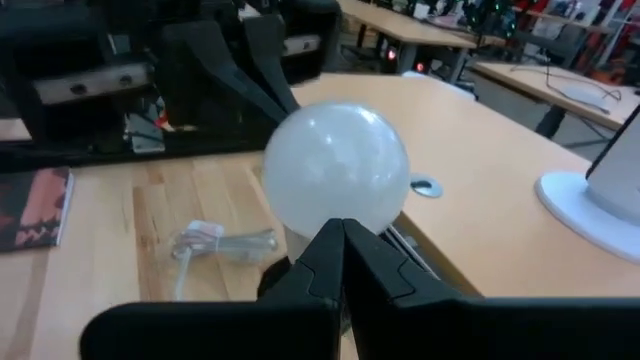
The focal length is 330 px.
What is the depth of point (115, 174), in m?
0.51
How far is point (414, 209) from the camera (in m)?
0.57
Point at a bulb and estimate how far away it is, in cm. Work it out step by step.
Position in the image: (336, 159)
Edge pixels: (263, 174), (407, 164)
Span in the image = sqrt((407 - 263)^2 + (174 - 164)^2) = 144 px
Physical span ≈ 6.2 cm
Depth = focal length * physical span / span in the image = 330 * 6.2 / 144 = 14.2 cm
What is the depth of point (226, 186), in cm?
53.7
